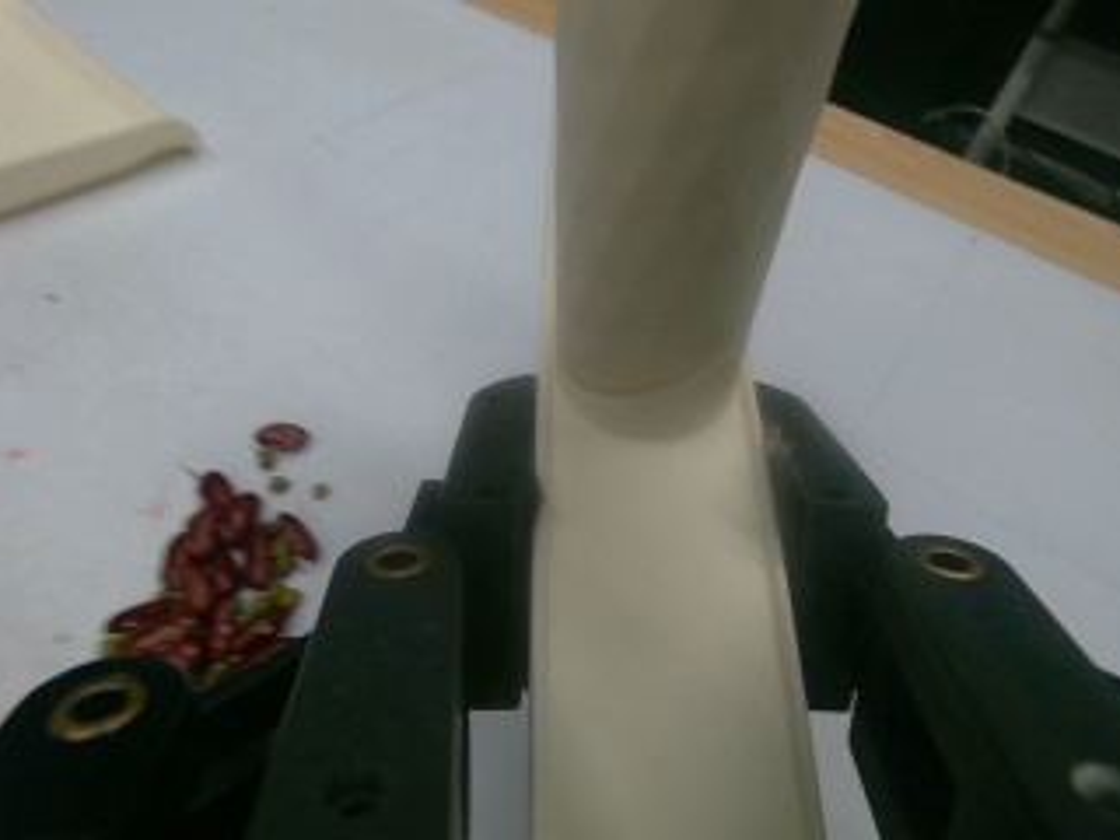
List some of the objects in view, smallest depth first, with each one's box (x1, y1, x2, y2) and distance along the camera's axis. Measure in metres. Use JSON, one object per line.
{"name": "red kidney bean", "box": [158, 640, 206, 679], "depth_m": 0.170}
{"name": "red kidney bean", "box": [119, 616, 196, 654], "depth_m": 0.173}
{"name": "red kidney bean", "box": [206, 598, 234, 658], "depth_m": 0.174}
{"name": "red kidney bean", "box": [105, 598, 178, 634], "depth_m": 0.177}
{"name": "red kidney bean", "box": [231, 598, 294, 651], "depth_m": 0.179}
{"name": "red kidney bean", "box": [178, 567, 217, 616], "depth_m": 0.182}
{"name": "red kidney bean", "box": [206, 550, 242, 598], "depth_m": 0.185}
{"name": "red kidney bean", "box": [161, 536, 192, 592], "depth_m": 0.186}
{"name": "red kidney bean", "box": [245, 528, 276, 588], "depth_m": 0.187}
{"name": "red kidney bean", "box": [182, 518, 217, 556], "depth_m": 0.191}
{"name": "red kidney bean", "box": [276, 511, 318, 560], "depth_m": 0.195}
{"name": "red kidney bean", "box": [217, 494, 259, 550], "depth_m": 0.197}
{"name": "red kidney bean", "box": [200, 469, 234, 504], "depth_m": 0.202}
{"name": "red kidney bean", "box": [256, 424, 312, 452], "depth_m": 0.215}

